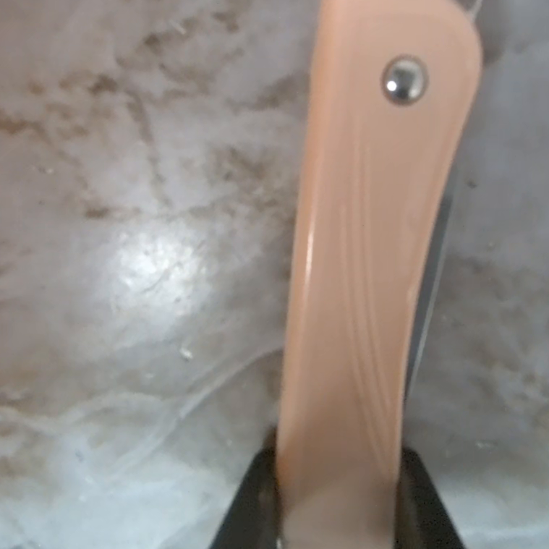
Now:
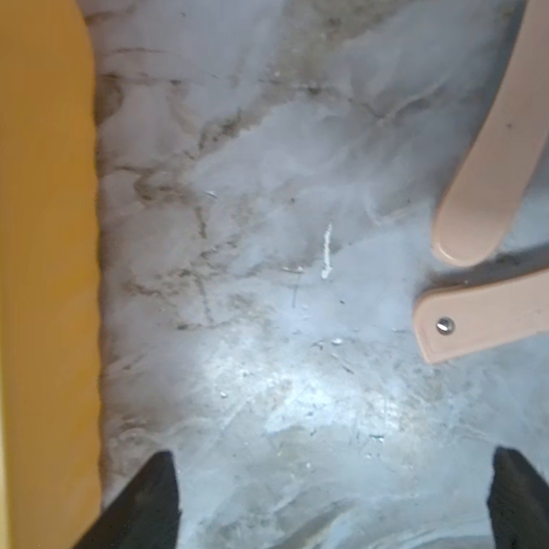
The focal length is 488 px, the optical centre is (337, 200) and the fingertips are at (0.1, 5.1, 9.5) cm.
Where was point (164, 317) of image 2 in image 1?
[53, 188]
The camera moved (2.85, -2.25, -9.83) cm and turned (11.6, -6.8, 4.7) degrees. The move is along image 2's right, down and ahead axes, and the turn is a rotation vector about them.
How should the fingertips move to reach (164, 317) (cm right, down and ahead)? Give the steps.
Same point in image 1: (53, 188)
Lens distortion: small
Corrected for the turn = (53, 188) rotated by (-11.6, 6.8, -4.7) degrees = (125, 306)
Disparity in x = 125 − 164 = -39 px
Pixels from centre = 125 − 337 = -212 px
Depth = (focal length × move right − pixels from centre × move ahead) ÷ disparity = (488 × 2.85 − (-212) × (-9.83)) ÷ (-39) = (1390.8 − 2083.96) ÷ (-39) = -693.16 ÷ (-39) = 17.8 cm
Right of the camera ≈ -6.3 cm
Down from the camera ≈ 4.0 cm
From the fingertips = (right, down, depth) − fingertips = (-6.3, 4.0, 17.8) − (0.1, 5.1, 9.5) = (-6.4, -1.1, 8.3) cm
If I closed now, would that point be between the fingertips? no
